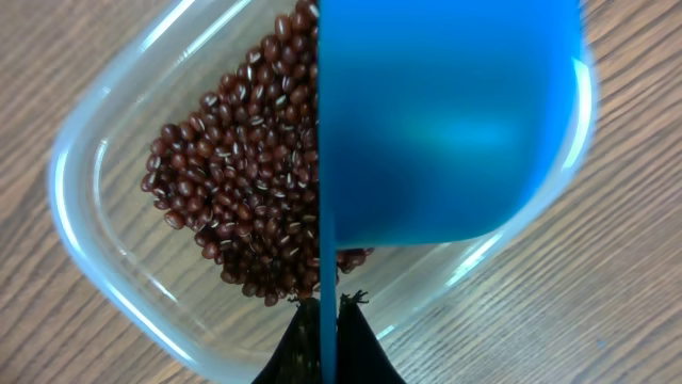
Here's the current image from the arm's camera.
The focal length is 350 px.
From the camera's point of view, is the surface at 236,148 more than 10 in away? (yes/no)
no

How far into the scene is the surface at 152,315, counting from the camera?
The surface at 152,315 sits about 18.6 cm away.

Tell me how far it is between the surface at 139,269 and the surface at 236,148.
It comes to 9.4 cm.

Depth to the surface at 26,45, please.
The depth is 15.9 cm.

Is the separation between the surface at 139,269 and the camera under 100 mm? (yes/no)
no

